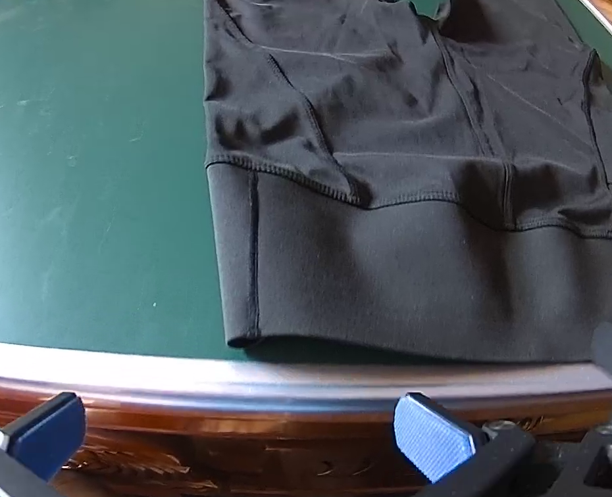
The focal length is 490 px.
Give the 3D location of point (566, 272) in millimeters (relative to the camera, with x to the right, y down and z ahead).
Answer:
(139, 10, 234)

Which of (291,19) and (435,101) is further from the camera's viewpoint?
(291,19)

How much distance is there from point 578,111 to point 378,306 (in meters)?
0.26

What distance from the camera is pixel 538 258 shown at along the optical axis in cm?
24.0

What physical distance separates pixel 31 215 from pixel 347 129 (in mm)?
187

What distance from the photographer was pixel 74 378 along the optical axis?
7.27 inches

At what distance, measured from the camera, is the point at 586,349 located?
0.702 ft

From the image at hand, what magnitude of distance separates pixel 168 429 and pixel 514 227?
20.4 cm

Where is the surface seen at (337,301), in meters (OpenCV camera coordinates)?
(0.013, 0.022, 0.201)

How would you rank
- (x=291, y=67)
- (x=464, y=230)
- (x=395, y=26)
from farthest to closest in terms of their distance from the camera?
1. (x=395, y=26)
2. (x=291, y=67)
3. (x=464, y=230)

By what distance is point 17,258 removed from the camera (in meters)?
0.22

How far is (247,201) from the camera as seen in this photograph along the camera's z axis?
8.77 inches

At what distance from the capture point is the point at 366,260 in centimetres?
22.5

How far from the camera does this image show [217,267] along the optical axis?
0.22 meters

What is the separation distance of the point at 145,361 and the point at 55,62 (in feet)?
0.85

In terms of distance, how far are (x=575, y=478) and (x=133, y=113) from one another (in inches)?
11.51

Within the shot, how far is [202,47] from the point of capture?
0.33 metres

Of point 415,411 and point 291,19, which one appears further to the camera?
point 291,19

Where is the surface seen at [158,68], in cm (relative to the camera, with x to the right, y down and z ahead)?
(-9.9, -12.7, 31.5)

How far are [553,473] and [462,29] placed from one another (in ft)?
1.28

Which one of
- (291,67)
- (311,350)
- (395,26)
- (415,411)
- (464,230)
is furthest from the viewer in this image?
(395,26)

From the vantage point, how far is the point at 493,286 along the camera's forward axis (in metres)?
0.22

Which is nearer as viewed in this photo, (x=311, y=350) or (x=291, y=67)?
(x=311, y=350)
